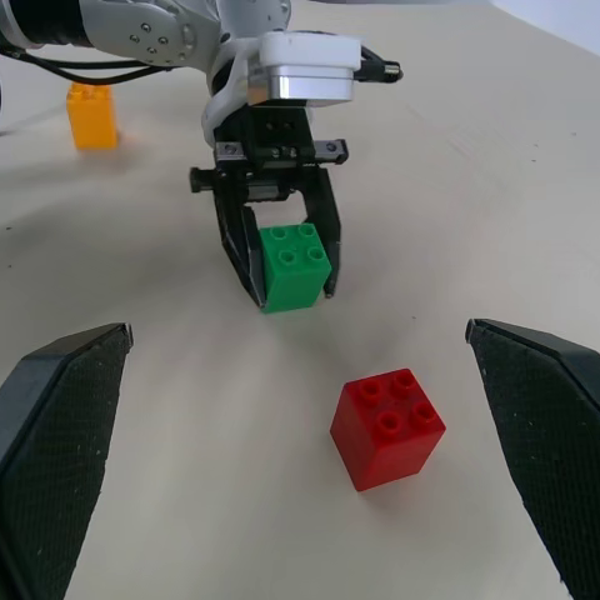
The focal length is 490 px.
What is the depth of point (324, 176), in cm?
28.4
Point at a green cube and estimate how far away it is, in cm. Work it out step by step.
Location: (295, 261)
Edge pixels: (294, 225), (297, 308)
Size in the image = sqrt((297 - 294)^2 + (308 - 225)^2) = 83 px
Real size ≈ 4.4 cm
Distance = focal length * real size / size in the image = 490 * 4.4 / 83 = 26.0 cm
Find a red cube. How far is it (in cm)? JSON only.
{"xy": [388, 428], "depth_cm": 18.2}
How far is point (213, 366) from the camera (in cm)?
24.0
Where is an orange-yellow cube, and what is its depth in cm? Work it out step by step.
Location: (90, 105)
Edge pixels: (87, 86), (96, 147)
Size in the image = sqrt((96 - 87)^2 + (147 - 86)^2) = 62 px
Real size ≈ 4.3 cm
Distance = focal length * real size / size in the image = 490 * 4.3 / 62 = 34.0 cm
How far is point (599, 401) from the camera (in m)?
0.065
